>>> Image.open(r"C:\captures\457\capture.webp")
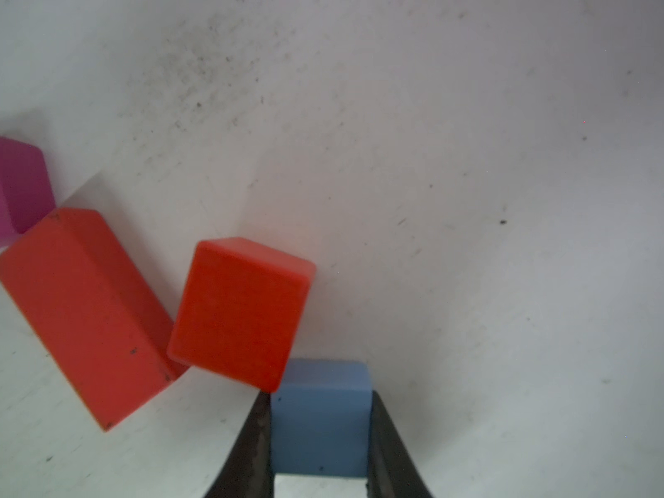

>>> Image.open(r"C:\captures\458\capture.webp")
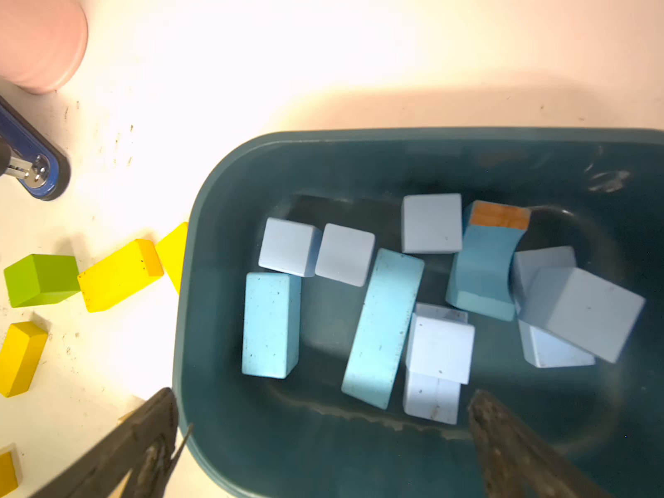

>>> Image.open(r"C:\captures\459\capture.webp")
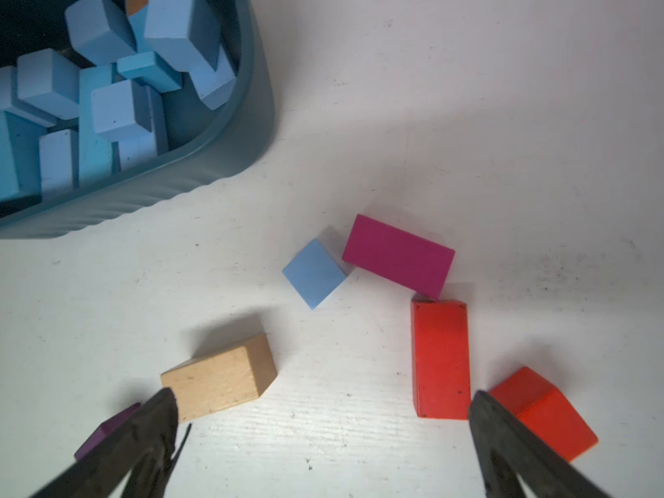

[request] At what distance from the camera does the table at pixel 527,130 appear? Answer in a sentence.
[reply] It's about 17.5cm away.
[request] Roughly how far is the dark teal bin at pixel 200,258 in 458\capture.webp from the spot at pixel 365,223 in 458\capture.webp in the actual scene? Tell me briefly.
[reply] approx 10.5cm
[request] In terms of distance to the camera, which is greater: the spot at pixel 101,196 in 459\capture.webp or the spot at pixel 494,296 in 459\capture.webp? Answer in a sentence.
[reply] The spot at pixel 494,296 in 459\capture.webp is more distant.
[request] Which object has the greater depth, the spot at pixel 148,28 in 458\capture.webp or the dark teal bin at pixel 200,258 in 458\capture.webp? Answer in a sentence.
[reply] The spot at pixel 148,28 in 458\capture.webp lies farther out.
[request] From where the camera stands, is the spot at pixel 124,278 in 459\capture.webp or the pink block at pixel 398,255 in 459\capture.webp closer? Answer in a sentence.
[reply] The pink block at pixel 398,255 in 459\capture.webp is nearer.
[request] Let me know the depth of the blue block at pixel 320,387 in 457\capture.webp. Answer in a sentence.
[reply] Its depth is about 8.0cm.
